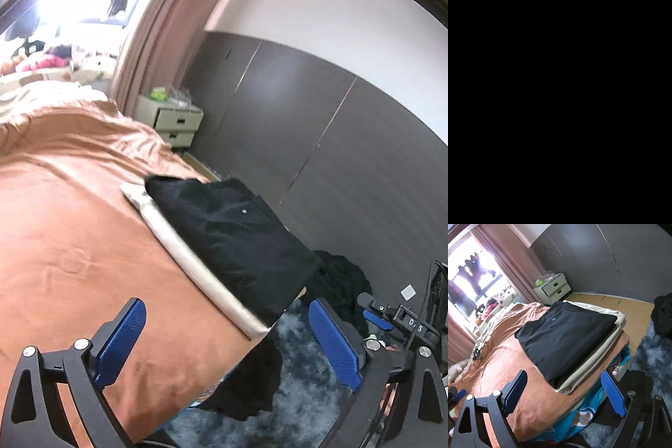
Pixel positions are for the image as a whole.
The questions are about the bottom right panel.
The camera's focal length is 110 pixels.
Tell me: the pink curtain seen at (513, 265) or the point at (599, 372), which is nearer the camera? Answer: point at (599, 372)
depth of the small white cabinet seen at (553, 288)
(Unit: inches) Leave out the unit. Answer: 57.4
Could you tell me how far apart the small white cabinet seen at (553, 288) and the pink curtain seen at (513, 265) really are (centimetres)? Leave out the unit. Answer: 80.0
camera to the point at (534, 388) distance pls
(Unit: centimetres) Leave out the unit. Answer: 32.5
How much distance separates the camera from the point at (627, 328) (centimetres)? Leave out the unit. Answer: 74.1
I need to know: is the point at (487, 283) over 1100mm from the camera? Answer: yep
